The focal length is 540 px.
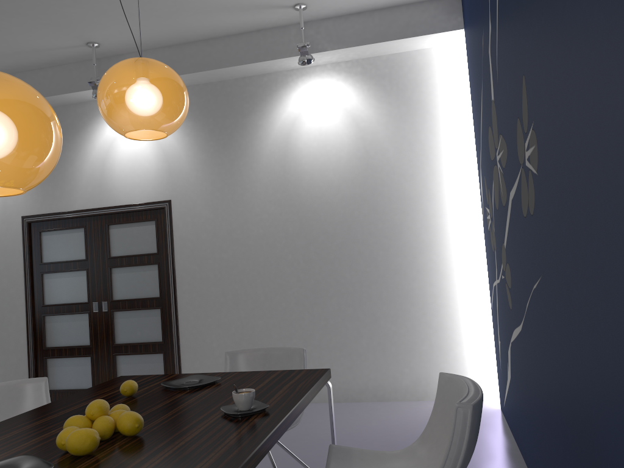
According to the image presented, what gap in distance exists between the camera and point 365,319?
16.4 feet

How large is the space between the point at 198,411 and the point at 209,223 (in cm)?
353

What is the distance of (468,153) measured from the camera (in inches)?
191

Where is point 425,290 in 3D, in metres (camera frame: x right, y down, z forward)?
(1.02, 0.51, 4.89)

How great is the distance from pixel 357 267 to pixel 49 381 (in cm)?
351

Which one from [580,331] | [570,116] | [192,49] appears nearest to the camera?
[570,116]

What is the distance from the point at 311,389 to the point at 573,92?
1435mm

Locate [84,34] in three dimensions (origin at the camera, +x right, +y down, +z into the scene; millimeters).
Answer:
(-2035, -1785, 4832)

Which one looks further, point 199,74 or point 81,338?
point 81,338

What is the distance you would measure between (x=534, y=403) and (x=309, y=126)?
3.31 m

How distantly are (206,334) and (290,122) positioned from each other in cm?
223

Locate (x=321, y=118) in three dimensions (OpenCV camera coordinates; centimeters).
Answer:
(9, -110, 517)

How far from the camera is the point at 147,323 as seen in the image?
551cm

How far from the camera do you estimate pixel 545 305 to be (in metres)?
2.23

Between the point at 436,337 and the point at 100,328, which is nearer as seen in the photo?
the point at 436,337

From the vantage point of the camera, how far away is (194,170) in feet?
17.8

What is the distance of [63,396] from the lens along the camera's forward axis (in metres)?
5.67

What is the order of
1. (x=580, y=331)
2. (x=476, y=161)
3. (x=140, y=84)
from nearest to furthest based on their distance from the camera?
1. (x=580, y=331)
2. (x=140, y=84)
3. (x=476, y=161)

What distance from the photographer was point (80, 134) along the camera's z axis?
18.8ft

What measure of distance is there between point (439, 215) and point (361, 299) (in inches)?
41.4

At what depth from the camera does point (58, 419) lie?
201 centimetres

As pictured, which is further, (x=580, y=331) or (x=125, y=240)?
(x=125, y=240)

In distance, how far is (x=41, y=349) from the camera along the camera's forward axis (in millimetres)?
5749
